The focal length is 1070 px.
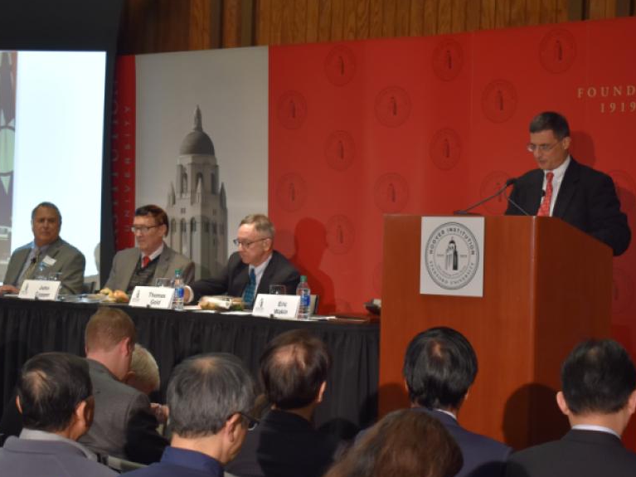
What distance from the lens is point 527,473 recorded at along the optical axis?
2.30m

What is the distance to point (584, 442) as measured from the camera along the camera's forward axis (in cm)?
232

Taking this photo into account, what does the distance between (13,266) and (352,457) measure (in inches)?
207

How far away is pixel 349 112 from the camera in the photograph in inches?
268

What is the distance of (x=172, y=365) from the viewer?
5078mm

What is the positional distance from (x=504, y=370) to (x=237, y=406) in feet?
5.00

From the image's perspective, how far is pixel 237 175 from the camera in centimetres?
717

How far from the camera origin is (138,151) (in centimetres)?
751

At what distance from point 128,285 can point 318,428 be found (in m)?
2.10

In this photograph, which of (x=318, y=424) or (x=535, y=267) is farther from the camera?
(x=318, y=424)

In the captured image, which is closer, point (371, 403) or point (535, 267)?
point (535, 267)

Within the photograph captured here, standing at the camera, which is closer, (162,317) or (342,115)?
(162,317)

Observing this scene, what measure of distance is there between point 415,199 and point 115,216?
7.41 ft

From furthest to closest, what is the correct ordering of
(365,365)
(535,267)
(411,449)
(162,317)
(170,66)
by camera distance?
(170,66) → (162,317) → (365,365) → (535,267) → (411,449)

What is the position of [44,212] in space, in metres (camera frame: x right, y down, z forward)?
(-1.64, -0.15, 6.33)

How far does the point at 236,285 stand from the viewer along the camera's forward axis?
228 inches

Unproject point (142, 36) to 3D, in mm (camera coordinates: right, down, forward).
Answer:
(-1302, -1499, 7862)

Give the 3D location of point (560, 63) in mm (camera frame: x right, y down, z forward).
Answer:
(1365, -988, 6086)

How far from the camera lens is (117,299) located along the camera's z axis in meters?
5.54

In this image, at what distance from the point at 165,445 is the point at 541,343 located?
123 cm

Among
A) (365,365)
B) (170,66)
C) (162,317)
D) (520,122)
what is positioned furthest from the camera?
(170,66)

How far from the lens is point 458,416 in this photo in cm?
350

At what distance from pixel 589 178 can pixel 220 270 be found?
308 cm
